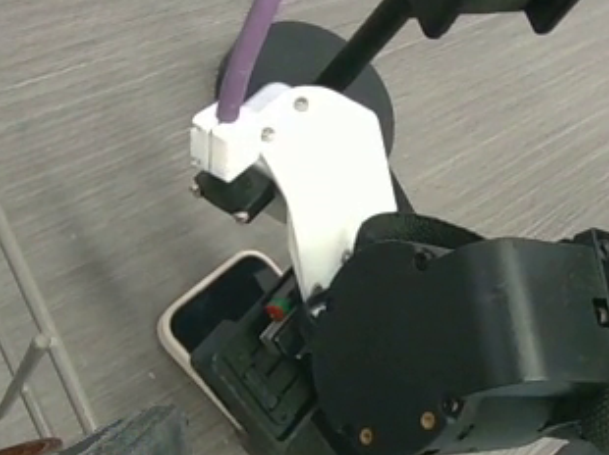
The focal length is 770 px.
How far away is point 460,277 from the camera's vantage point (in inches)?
6.82

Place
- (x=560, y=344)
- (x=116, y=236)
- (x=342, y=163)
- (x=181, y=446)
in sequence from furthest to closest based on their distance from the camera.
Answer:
(x=116, y=236) > (x=342, y=163) > (x=560, y=344) > (x=181, y=446)

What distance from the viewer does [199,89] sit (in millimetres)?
462

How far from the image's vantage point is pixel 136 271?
0.405m

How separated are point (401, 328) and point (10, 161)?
27.5 cm

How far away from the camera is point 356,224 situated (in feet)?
0.954

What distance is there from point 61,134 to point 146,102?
50mm

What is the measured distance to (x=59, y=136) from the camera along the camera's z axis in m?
0.417

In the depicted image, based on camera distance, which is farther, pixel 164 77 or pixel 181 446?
pixel 164 77

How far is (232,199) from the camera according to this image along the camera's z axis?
0.894 feet

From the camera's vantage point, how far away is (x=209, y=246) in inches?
16.82

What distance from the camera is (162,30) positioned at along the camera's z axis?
46.6 cm

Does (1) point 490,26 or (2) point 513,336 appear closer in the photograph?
(2) point 513,336

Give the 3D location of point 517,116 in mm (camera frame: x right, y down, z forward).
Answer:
(158, -82, 569)

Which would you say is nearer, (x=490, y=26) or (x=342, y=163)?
(x=342, y=163)

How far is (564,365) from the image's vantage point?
17.1 cm

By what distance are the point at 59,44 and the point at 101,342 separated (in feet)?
0.526

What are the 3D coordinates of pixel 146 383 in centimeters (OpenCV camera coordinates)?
(-7.6, 7.7, 38.5)

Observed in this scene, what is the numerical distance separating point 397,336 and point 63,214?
258 mm

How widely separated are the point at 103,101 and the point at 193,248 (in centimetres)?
9.0

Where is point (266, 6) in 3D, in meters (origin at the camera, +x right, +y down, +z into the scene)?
(-0.010, -0.064, 0.240)

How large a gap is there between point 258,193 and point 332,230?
1.20 inches

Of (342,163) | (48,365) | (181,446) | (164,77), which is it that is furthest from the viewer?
(164,77)
